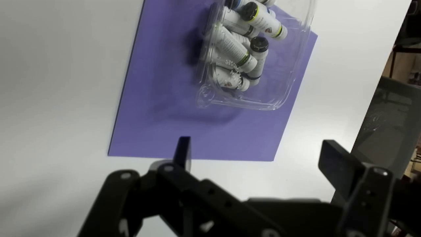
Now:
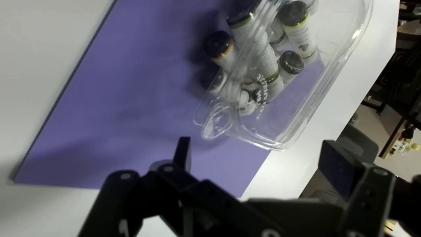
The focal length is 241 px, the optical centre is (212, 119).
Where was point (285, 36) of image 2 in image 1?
[252, 27]
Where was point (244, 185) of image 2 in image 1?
[274, 148]
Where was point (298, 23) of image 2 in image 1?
[253, 16]
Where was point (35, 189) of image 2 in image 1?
[119, 158]
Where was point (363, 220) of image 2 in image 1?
on the gripper
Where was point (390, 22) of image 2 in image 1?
out of view
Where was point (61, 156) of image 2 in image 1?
[128, 138]
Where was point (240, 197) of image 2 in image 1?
[273, 161]
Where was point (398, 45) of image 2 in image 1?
out of view
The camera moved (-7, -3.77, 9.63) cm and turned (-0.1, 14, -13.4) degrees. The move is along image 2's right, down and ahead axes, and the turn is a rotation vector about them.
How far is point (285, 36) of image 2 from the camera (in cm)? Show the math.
In image 1: (252, 27)
Lens distortion: small
Without the rotation = (252, 27) rotated by (0.1, -14, 13.4) degrees = (213, 33)
Parallax in x = 213 − 285 = -72 px
Pixels from centre = 213 − 212 = 1 px
Depth = (focal length × move right − pixels from centre × move ahead) ÷ parallax = (241 × (-7) − 1 × 9.63) ÷ (-72) = (-1687 − 9.63) ÷ (-72) = -1696.63 ÷ (-72) = 23.6 cm
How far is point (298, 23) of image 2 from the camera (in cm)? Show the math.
In image 1: (253, 16)
Lens distortion: small
Without the rotation = (253, 16) rotated by (0.1, -14, 13.4) degrees = (217, 23)
Parallax in x = 217 − 298 = -81 px
Pixels from centre = 217 − 212 = 5 px
Depth = (focal length × move right − pixels from centre × move ahead) ÷ parallax = (241 × (-7) − 5 × 9.63) ÷ (-81) = (-1687 − 48.15) ÷ (-81) = -1735.15 ÷ (-81) = 21.4 cm
